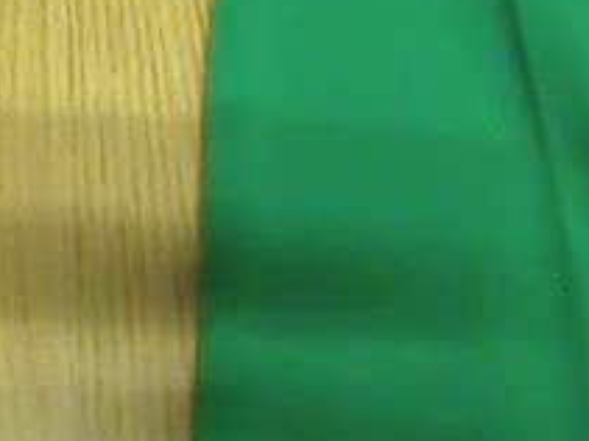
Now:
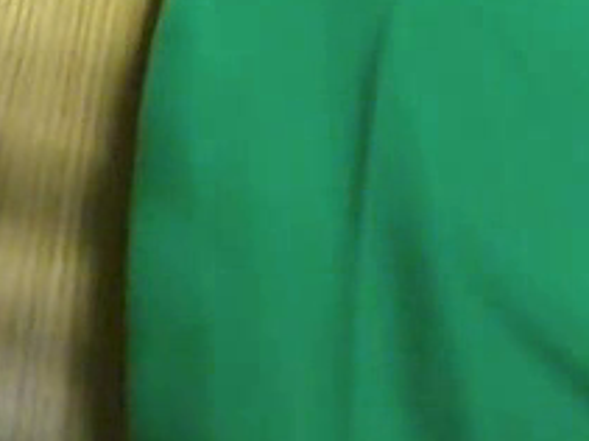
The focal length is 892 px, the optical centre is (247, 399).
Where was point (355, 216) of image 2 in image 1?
[562, 135]
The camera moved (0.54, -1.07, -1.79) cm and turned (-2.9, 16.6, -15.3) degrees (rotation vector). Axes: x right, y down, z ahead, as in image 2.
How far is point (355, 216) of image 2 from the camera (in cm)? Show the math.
Same point in image 1: (562, 135)
Lens distortion: too large to triangulate
Estimated depth ≈ 19.7 cm
